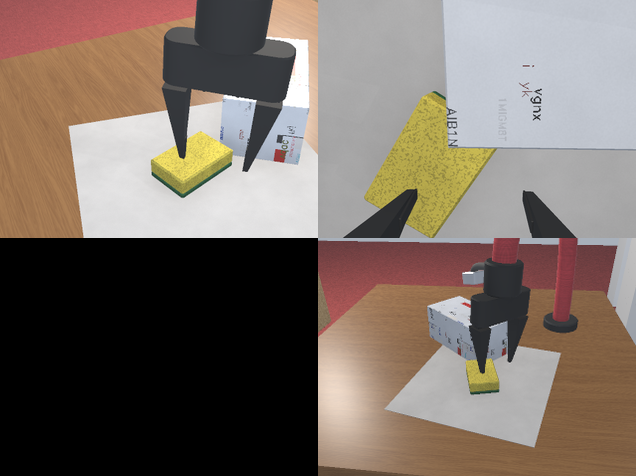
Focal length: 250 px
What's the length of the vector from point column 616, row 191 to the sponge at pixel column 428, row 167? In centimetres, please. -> 13.8cm
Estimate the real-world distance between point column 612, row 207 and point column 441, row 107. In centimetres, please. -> 14.7cm
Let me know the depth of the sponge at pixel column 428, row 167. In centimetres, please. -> 16.3cm
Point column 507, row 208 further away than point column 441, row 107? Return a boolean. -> true
